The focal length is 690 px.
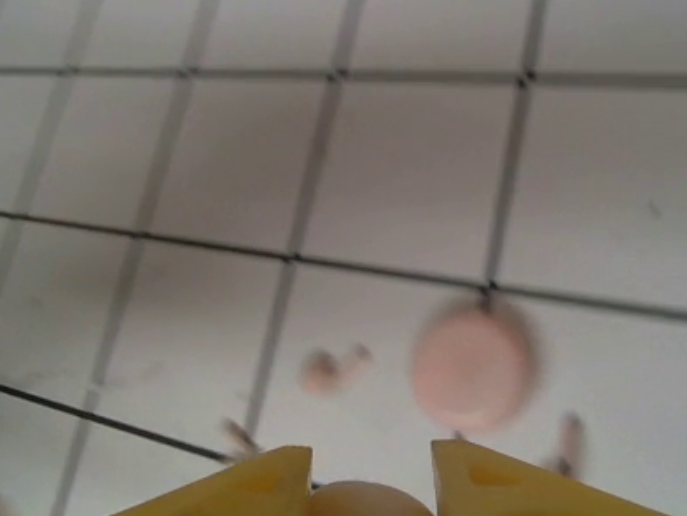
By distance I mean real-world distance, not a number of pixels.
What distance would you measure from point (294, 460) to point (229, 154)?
0.31 metres

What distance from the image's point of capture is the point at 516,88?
0.32m

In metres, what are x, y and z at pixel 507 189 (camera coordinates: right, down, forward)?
(0.074, -0.031, 0.307)

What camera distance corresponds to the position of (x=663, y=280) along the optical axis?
27.2 centimetres

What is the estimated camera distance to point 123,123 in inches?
16.37

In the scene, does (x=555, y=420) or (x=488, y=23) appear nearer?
(x=555, y=420)

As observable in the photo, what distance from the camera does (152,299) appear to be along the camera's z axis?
373 mm

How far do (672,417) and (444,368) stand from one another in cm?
8.7

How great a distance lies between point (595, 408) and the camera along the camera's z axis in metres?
0.27

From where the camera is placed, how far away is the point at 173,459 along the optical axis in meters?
0.34

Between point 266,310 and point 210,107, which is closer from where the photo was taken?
point 266,310

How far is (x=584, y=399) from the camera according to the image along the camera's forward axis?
0.27m

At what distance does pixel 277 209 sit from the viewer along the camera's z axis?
355 mm

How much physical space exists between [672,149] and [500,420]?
0.436ft

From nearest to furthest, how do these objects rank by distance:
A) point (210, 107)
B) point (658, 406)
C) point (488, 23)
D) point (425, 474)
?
point (658, 406), point (425, 474), point (488, 23), point (210, 107)

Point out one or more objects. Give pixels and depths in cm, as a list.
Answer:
- tiled table (637, 221): 28.2 cm
- pink disc (472, 366): 27.6 cm

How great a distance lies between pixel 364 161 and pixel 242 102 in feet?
0.29

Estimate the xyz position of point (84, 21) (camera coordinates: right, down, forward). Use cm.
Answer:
(-17.2, -15.8, 45.5)
